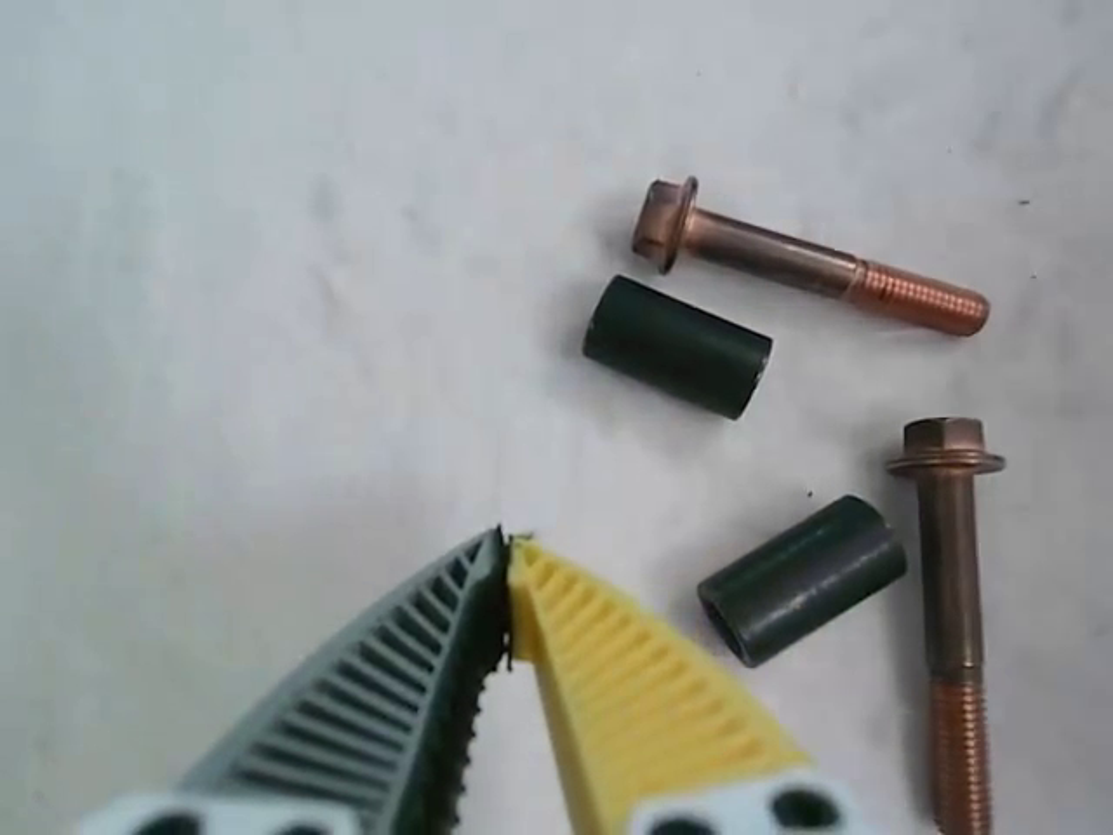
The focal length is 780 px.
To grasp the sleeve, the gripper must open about 1.7cm.
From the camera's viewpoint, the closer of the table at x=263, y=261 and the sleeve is the sleeve.
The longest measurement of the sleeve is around 3.5cm.
